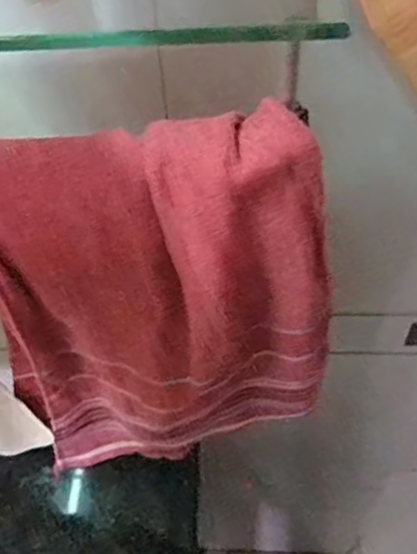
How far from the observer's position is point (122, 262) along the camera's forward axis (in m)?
0.396

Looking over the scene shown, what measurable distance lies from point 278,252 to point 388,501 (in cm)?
134.3

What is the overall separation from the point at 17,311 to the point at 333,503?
1.259 metres

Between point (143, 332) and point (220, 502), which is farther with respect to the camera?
point (220, 502)

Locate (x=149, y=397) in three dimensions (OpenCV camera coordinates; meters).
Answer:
(-0.046, 0.094, 0.481)

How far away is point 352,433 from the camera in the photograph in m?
1.542

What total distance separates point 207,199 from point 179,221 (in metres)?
0.026

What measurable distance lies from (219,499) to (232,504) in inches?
1.27

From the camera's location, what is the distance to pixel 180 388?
465mm

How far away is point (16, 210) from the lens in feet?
1.188

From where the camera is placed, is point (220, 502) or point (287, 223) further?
point (220, 502)

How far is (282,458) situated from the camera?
149.6cm

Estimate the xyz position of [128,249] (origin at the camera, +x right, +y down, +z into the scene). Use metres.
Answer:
(-0.050, -0.017, 0.385)

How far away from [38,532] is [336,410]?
93.7 cm

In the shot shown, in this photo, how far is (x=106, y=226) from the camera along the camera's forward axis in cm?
37.1

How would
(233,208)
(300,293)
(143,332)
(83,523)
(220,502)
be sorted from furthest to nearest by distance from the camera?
(220,502), (83,523), (143,332), (300,293), (233,208)

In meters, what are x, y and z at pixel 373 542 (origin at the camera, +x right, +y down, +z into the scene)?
(0.389, 0.628, 1.490)

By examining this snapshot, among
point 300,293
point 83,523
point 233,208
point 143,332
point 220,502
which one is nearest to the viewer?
point 233,208

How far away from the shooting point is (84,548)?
0.746 m

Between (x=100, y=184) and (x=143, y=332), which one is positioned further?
(x=143, y=332)

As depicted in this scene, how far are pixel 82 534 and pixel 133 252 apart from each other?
1.658 feet

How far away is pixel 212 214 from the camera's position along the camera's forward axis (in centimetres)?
33.2

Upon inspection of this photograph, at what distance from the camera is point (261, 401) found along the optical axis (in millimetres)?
519
